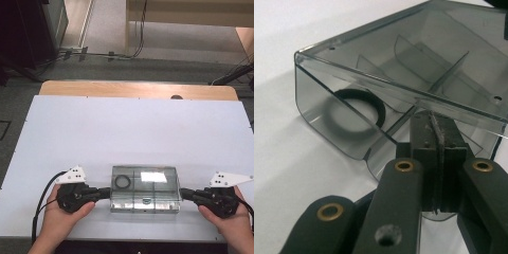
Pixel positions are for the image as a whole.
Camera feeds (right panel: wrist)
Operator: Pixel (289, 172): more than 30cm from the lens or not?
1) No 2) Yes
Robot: 1)
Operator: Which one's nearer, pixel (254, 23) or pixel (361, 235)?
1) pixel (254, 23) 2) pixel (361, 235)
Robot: 2)
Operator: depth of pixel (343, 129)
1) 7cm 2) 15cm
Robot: 2)
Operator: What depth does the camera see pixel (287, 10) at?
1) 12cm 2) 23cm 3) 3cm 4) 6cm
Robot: 2)
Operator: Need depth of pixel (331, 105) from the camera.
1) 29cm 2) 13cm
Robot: 2)
